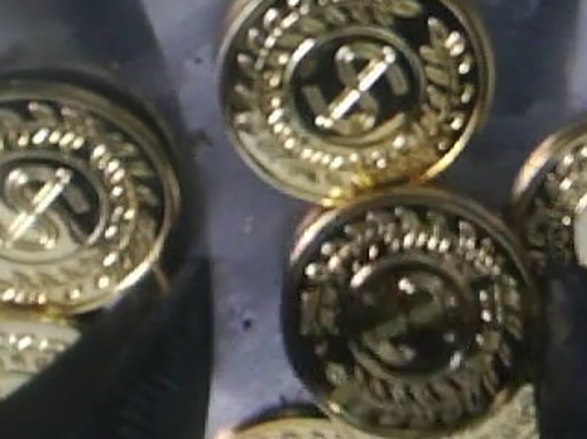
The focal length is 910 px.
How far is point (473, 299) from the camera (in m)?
0.120
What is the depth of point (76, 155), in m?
0.113
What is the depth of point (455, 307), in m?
0.120
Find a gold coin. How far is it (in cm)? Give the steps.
Position in the image: (357, 72)
Opposite edges: (223, 105), (485, 34)
Size in pixels = √((485 − 223)² + (105 − 34)²) = 271 px
Physical size ≈ 3.4 cm
Depth = focal length × physical size ÷ size in pixels = 910 × 3.4 ÷ 271 = 11.4 cm
